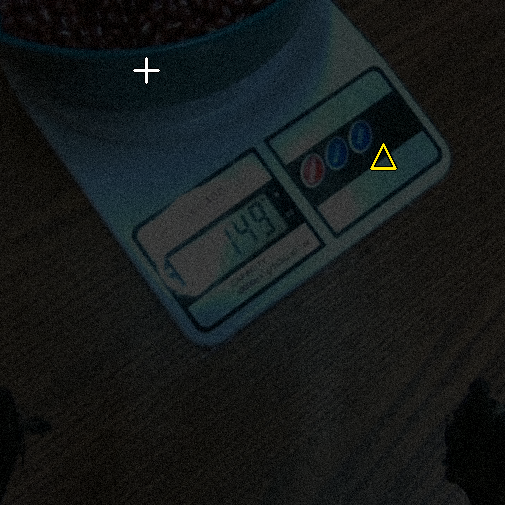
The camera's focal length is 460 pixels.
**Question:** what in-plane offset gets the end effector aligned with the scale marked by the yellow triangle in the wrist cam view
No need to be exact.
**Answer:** right 7 centimetres; up 2 centimetres

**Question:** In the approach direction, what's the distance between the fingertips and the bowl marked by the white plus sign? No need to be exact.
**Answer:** about 8 centimetres

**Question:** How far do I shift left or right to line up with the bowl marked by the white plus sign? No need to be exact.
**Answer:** left 3 centimetres

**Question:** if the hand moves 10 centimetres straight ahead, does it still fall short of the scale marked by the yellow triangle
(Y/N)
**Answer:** Y

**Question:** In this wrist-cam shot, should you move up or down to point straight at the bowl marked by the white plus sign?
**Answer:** up

